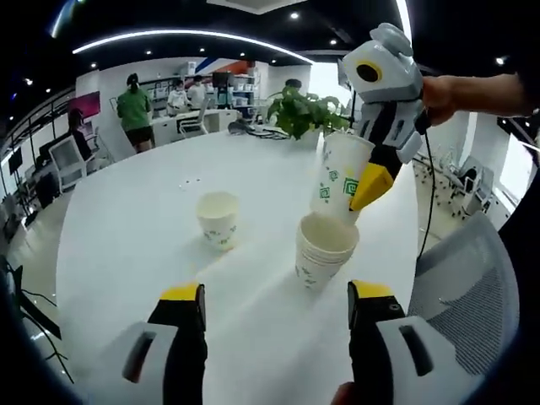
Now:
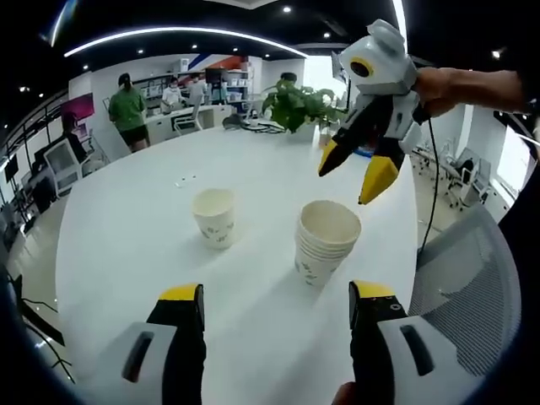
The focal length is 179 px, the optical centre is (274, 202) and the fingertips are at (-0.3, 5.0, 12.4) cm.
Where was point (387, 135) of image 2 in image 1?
[386, 143]
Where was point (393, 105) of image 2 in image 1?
[396, 112]
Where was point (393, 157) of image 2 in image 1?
[389, 166]
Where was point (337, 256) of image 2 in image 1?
[336, 261]
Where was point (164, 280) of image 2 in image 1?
[165, 280]
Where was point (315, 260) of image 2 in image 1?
[315, 264]
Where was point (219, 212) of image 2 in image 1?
[222, 215]
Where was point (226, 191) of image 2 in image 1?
[230, 195]
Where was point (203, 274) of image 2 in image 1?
[205, 275]
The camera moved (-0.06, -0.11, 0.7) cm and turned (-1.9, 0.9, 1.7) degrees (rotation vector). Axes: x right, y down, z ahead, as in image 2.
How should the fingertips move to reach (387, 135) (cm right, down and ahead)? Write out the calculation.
In image 1: (386, 143)
Lens distortion: too large to triangulate
Depth by eye ≈ 14.1 cm
Right of the camera ≈ 11.1 cm
Down from the camera ≈ -6.6 cm
From the fingertips = (right, down, depth) − fingertips = (11.1, -6.6, 14.1) − (-0.3, 5.0, 12.4) = (11.4, -11.6, 1.7) cm
Is that point where the fingertips would close? no
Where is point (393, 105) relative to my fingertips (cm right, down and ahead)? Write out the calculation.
In image 1: (396, 112)
Lens distortion: too large to triangulate
Depth by eye ≈ 13.6 cm
Right of the camera ≈ 12.6 cm
Down from the camera ≈ -10.3 cm
From the fingertips = (right, down, depth) − fingertips = (12.6, -10.3, 13.6) − (-0.3, 5.0, 12.4) = (12.9, -15.3, 1.2) cm
Is that point where the fingertips would close? no
